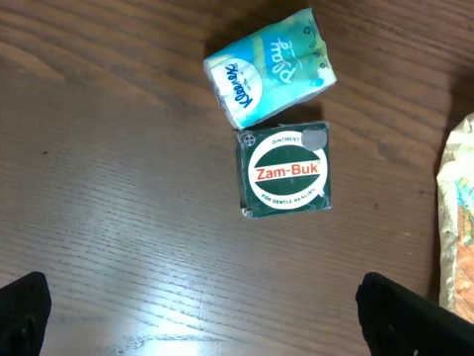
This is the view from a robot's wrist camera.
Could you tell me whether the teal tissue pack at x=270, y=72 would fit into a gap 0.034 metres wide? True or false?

False

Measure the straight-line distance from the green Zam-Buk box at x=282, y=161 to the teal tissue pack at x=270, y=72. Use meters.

0.060 metres

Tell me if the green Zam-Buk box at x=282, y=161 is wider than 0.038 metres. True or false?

True

